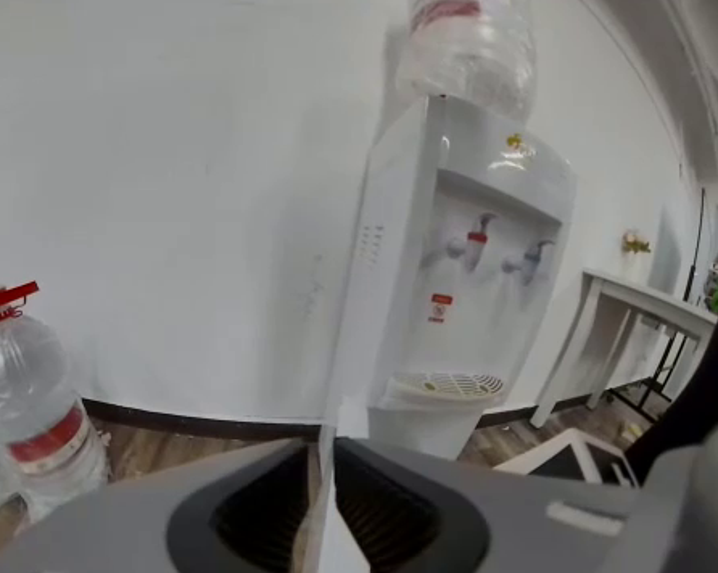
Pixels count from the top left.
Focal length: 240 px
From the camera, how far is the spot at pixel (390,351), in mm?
325mm or so.

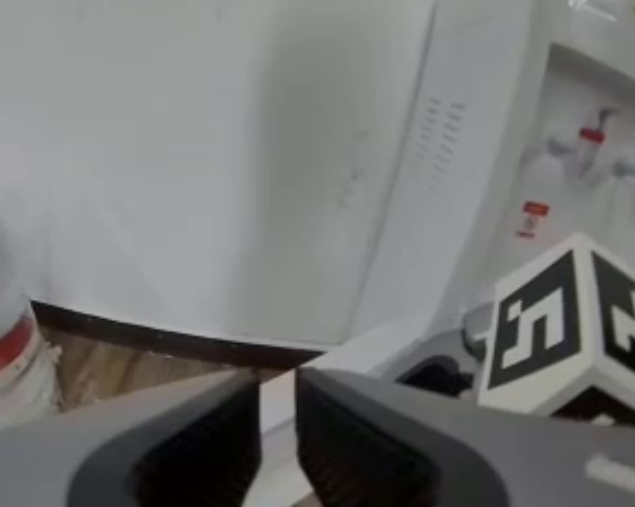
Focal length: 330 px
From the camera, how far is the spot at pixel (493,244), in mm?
360mm or so.

